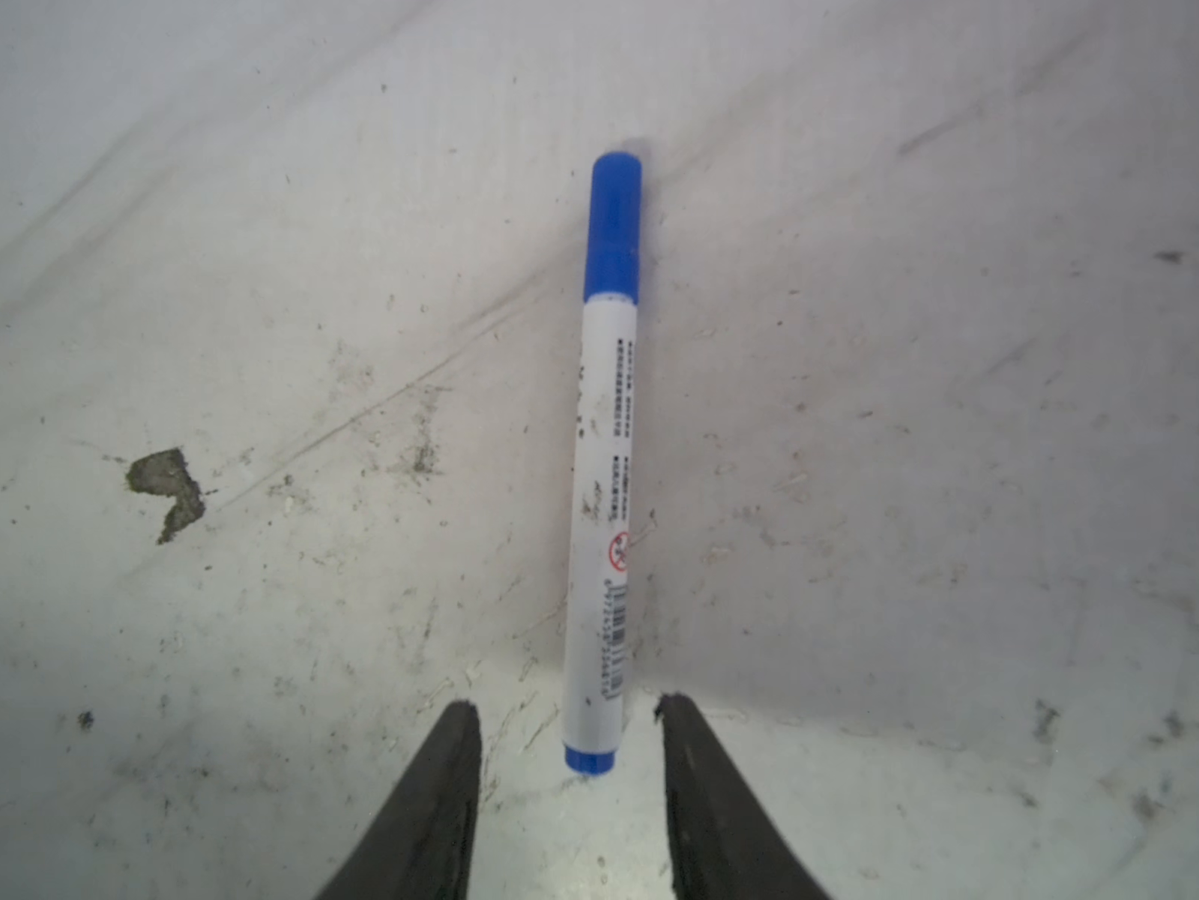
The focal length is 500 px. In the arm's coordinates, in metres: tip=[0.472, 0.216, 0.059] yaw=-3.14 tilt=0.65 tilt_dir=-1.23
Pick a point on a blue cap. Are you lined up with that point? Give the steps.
Blue cap: at (614, 217)
Where the gripper would land if it went straight down: (580, 687)
Gap right in the picture ≈ 0.009 m
Gap up in the picture ≈ 0.104 m
Picture right, in the arm's axes = (cos(yaw), sin(yaw)) = (cos(-3.14), sin(-3.14)) = (-1.000, -0.002)
Picture up, in the arm's axes = (-sin(yaw), cos(yaw)) = (0.002, -1.000)
Move = gap right * picture right + gap up * picture up = 0.009 * (-1.000, -0.002) + 0.104 * (0.002, -1.000) = (-0.009, -0.104) m
Target = tip + move = (0.472, 0.216) + (-0.009, -0.104) = (0.463, 0.112) m
Distance to move = sqrt((-0.009)^2 + (-0.104)^2) = 0.104 m
Lined up (within 0.02 m)? 0.104 >= 0.02, so no
